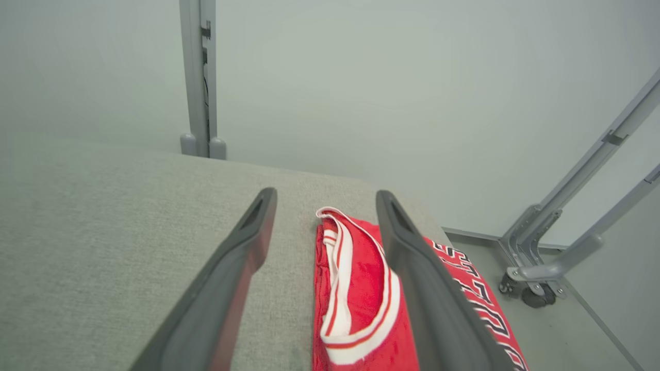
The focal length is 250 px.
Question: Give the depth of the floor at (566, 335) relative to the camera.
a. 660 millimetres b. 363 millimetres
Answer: a

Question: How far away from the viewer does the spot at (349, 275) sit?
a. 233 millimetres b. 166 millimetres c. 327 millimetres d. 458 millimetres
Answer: a

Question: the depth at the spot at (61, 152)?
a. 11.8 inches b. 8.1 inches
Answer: a

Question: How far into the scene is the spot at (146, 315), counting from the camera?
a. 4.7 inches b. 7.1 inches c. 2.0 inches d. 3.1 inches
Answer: b

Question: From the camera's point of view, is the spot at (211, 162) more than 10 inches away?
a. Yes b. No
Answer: a

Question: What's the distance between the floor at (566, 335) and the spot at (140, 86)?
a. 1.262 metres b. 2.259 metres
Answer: a

